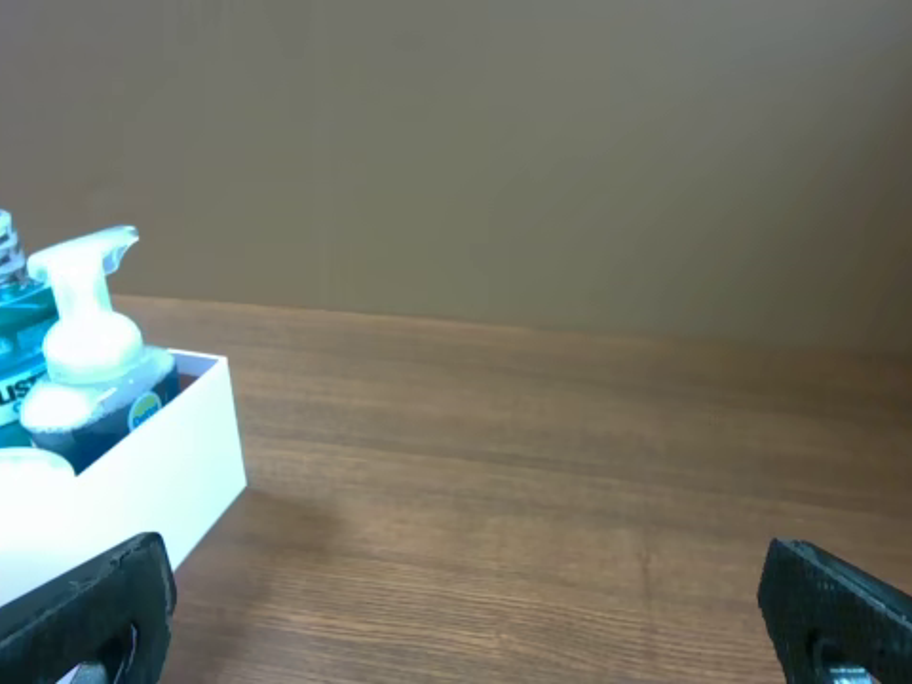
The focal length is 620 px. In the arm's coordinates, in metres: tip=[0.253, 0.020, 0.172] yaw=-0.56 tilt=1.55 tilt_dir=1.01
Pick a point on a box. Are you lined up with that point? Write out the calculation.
Box: pixel (160, 487)
Where the gripper would land if lowered vertically: below the image
Offset right in the image: about -0.154 m
Offset up in the image: about 0.172 m
Image right, in the arm's axes = (cos(yaw), sin(yaw)) = (cos(-0.56), sin(-0.56)) = (0.847, -0.531)
Image up, in the arm's axes = (-sin(yaw), cos(yaw)) = (0.531, 0.847)
Move = offset right * image right + offset up * image up = -0.154 * (0.847, -0.531) + 0.172 * (0.531, 0.847) = (-0.039, 0.227) m
Target = tip + move = (0.253, 0.020) + (-0.039, 0.227) = (0.214, 0.247) m
Distance to move = sqrt((-0.039)^2 + 0.227^2) = 0.230 m
Lined up (within 0.02 m)? 0.230 >= 0.02, so no
